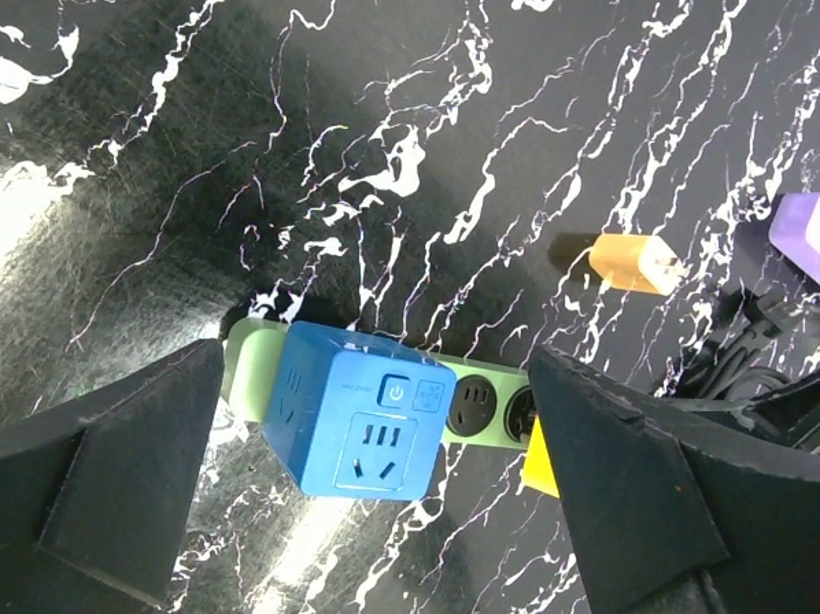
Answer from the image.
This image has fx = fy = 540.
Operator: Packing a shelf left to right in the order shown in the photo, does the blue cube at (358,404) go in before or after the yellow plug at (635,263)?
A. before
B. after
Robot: A
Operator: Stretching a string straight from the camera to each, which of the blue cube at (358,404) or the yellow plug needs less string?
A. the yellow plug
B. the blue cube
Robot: B
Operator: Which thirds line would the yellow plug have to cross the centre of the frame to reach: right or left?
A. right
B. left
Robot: B
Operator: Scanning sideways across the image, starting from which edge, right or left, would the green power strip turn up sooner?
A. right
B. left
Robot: B
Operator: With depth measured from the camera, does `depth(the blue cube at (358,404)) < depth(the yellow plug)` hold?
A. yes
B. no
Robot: A
